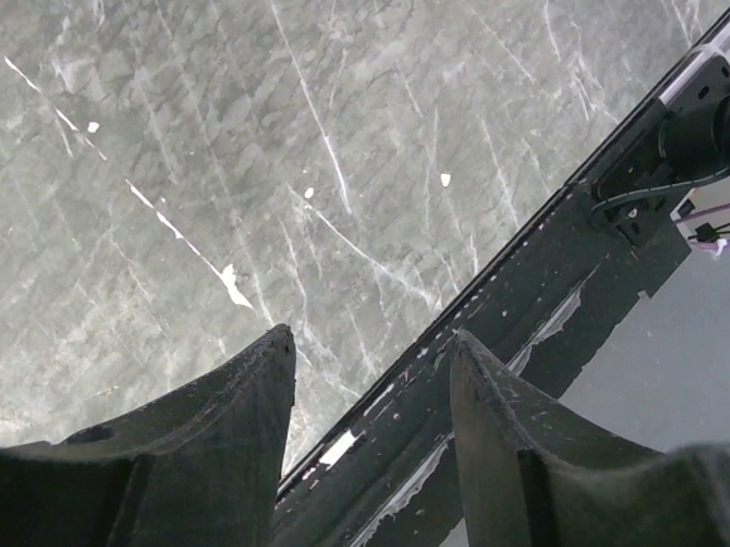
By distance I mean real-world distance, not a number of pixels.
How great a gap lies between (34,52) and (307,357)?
25.9 cm

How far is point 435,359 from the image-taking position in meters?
0.417

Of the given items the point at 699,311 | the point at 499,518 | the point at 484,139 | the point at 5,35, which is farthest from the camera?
the point at 699,311

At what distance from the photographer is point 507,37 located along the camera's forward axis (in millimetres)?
435

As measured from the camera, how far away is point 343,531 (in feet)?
1.290

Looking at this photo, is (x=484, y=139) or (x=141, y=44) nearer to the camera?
(x=141, y=44)

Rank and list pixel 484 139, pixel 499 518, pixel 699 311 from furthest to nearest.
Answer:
1. pixel 699 311
2. pixel 484 139
3. pixel 499 518

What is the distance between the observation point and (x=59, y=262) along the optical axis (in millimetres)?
348

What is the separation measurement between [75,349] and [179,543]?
321mm

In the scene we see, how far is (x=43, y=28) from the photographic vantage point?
0.346 m

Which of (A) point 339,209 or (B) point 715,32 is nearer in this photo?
(A) point 339,209

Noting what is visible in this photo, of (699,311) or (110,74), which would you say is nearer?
(110,74)

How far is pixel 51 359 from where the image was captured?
34.6cm

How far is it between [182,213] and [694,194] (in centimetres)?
44.2

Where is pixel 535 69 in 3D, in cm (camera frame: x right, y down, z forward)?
(14.1, -16.8, 44.2)

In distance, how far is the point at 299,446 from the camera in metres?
0.388

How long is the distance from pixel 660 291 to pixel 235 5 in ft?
1.367

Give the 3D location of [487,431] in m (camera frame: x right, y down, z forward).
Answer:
(0.020, 0.026, 0.088)

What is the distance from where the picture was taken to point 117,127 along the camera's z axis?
35.8 centimetres

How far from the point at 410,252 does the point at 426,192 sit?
48 millimetres

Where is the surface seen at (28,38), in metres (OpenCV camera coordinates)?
(-0.206, -0.145, 0.344)

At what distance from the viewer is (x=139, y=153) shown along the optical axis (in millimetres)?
361

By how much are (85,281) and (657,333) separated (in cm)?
45.6
